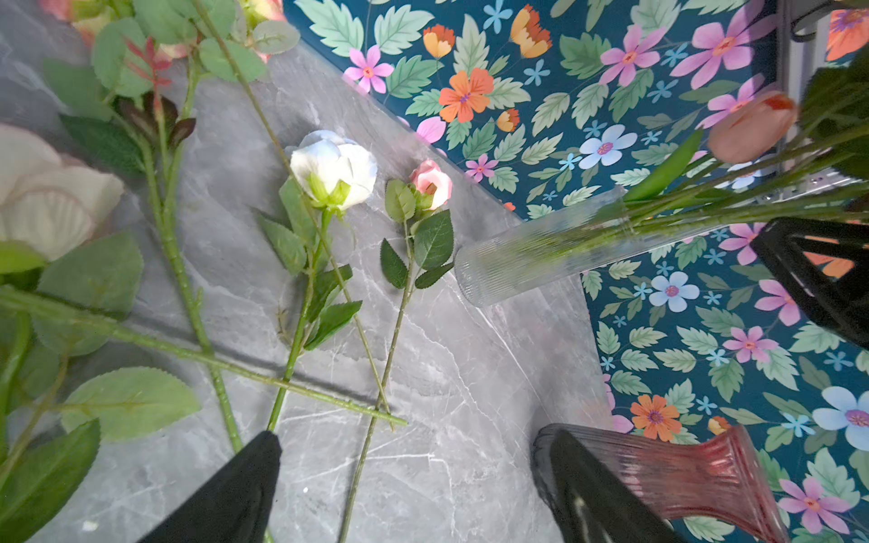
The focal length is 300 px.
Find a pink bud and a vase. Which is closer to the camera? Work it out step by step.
Pink bud: pixel (749, 130), depth ≈ 19.4 cm
Vase: pixel (584, 236), depth ≈ 32.3 cm
Depths: 19.4 < 32.3
Closer: pink bud
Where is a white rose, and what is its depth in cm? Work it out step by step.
Position in the image: (327, 155)
Endpoints: (304, 190), (363, 147)
Size in pixels = sqrt((363 - 304)^2 + (190 - 147)^2) = 73 px
Real size ≈ 6.1 cm
Depth = focal length * real size / size in pixels = 300 * 6.1 / 73 = 25.1 cm
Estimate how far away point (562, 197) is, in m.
0.608
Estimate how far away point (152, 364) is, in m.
0.176
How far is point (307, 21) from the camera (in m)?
0.338
